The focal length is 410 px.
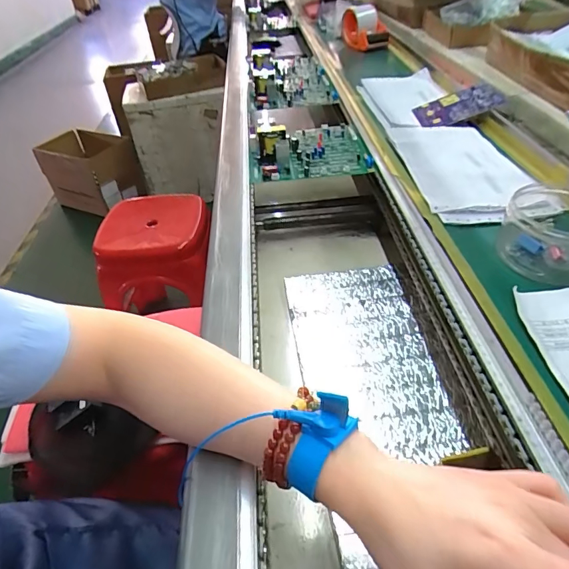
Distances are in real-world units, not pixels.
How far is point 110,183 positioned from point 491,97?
1737mm

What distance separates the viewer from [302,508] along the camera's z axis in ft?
1.191

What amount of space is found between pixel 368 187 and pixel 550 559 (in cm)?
54.7

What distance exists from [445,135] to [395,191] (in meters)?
0.168

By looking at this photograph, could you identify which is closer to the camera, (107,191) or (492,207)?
(492,207)

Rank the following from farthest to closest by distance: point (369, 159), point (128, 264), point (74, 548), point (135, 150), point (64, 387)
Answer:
1. point (135, 150)
2. point (128, 264)
3. point (369, 159)
4. point (74, 548)
5. point (64, 387)

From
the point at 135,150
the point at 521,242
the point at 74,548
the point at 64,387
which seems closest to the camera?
the point at 64,387

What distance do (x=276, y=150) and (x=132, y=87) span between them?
5.053ft

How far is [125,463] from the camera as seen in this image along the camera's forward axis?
2.036ft

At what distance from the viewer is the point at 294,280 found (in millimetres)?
570

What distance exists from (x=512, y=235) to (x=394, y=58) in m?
0.707

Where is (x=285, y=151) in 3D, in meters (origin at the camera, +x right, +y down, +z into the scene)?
(0.002, -0.209, 0.646)

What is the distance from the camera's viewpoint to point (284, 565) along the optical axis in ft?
1.112

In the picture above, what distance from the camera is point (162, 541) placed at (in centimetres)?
38.5

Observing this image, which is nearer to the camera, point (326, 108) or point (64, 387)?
point (64, 387)

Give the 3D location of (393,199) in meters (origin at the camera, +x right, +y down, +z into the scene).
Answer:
(0.142, -0.111, 0.536)

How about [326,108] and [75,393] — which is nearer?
[75,393]

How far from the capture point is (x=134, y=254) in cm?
103.5

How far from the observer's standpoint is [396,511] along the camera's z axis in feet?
0.675

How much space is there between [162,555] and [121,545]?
38 mm

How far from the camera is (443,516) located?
0.646 feet

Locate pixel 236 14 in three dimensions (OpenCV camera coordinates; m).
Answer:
(-0.227, -1.272, 1.939)

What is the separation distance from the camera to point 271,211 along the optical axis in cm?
68.0
